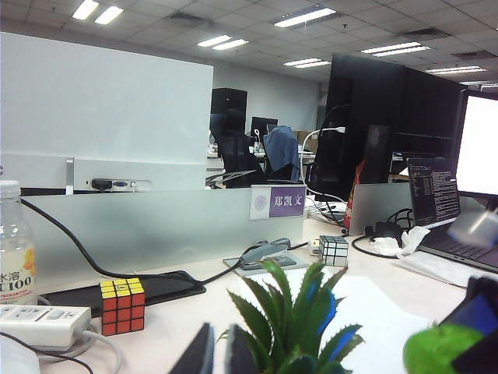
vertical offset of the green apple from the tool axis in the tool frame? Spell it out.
Twenty centimetres down
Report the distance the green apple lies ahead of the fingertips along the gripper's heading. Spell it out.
Fourteen centimetres
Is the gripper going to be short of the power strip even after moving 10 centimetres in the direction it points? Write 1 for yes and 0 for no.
1
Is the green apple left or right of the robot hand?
Right
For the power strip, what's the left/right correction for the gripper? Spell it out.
Twenty-five centimetres to the left
